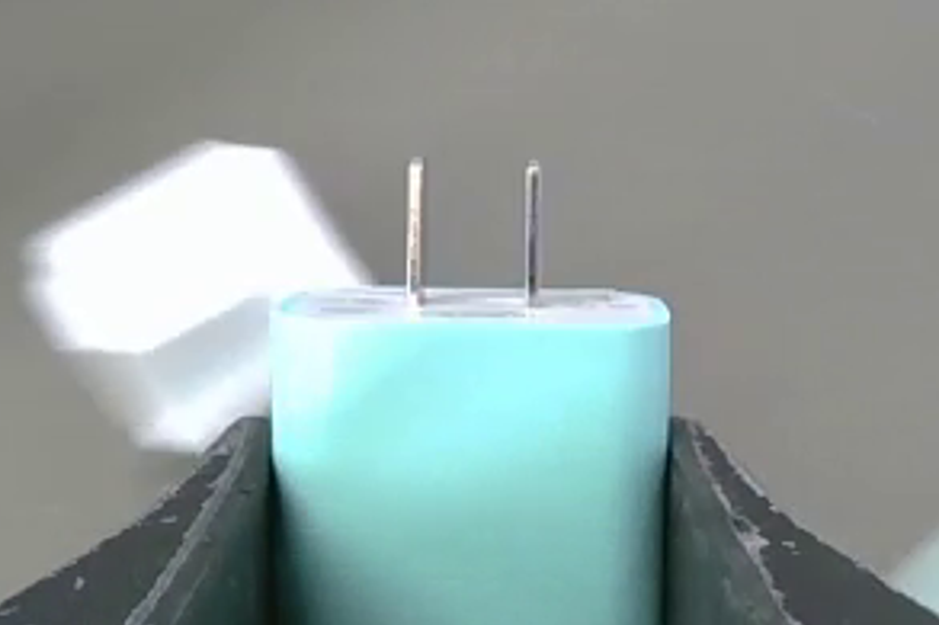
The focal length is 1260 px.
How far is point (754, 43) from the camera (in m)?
0.51
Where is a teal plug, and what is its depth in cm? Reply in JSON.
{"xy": [466, 434], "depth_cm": 12.5}
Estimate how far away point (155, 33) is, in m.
0.52
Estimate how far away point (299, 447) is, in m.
0.13
